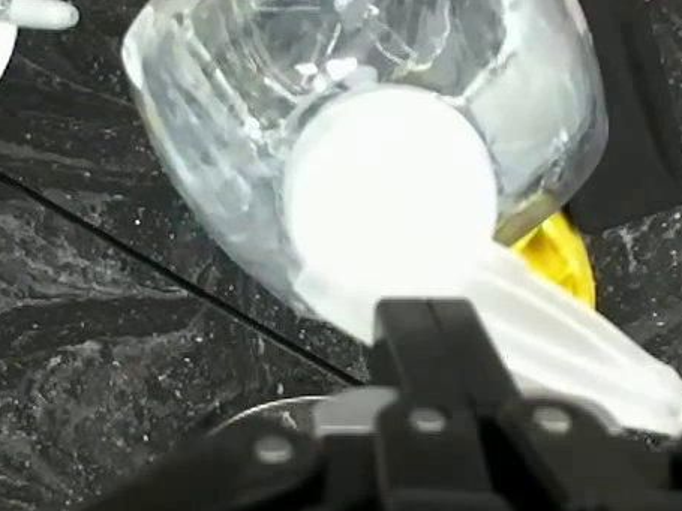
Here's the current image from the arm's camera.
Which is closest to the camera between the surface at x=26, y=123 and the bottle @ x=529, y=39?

bottle @ x=529, y=39

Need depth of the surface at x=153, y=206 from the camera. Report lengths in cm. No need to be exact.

49

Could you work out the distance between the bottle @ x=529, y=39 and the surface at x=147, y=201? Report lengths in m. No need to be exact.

0.27

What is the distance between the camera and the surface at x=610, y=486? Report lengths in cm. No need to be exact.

11

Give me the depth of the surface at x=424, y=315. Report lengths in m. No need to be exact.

0.16

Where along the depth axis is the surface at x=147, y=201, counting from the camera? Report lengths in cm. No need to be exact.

49

